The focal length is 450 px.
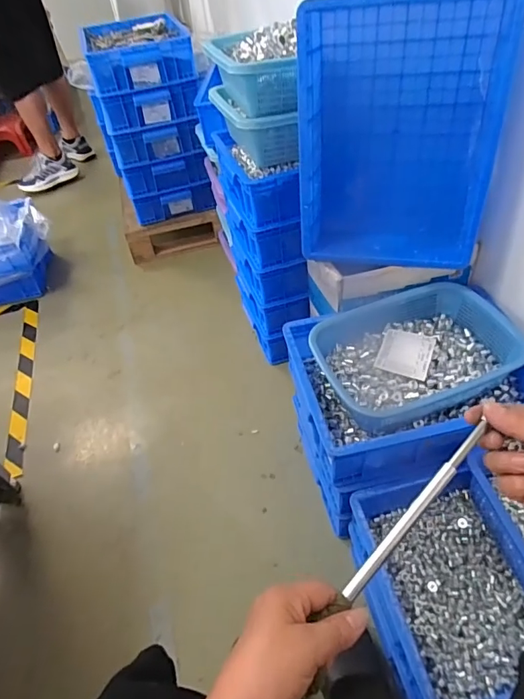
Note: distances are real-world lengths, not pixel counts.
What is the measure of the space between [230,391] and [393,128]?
2.347 ft

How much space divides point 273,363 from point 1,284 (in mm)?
946

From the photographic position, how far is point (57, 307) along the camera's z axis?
4.930 ft

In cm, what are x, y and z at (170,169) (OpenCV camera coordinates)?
(-30.4, -59.6, 149.9)

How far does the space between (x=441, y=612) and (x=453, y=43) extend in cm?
88.3

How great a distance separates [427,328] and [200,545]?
628 millimetres

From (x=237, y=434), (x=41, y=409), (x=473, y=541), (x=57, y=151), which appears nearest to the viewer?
(x=473, y=541)

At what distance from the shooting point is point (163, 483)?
1.022m

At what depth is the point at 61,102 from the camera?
7.102 feet

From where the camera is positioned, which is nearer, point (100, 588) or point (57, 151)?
point (100, 588)

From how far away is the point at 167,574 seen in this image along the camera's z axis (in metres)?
0.884

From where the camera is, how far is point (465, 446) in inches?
15.12

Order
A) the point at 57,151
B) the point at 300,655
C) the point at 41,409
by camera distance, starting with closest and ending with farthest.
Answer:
1. the point at 300,655
2. the point at 41,409
3. the point at 57,151

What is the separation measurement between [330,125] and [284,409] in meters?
0.640

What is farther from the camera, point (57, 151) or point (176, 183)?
point (57, 151)

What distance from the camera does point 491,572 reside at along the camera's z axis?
703 millimetres

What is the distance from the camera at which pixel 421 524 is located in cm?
76.3

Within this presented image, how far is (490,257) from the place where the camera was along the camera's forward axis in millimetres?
868

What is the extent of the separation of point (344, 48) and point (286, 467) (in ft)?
2.685

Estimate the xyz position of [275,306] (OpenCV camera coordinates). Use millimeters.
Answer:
(32, -106, 1114)

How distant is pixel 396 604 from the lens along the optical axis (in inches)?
24.20

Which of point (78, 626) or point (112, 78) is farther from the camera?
point (112, 78)

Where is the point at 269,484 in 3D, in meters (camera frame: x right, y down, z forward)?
(0.017, 0.299, 0.993)
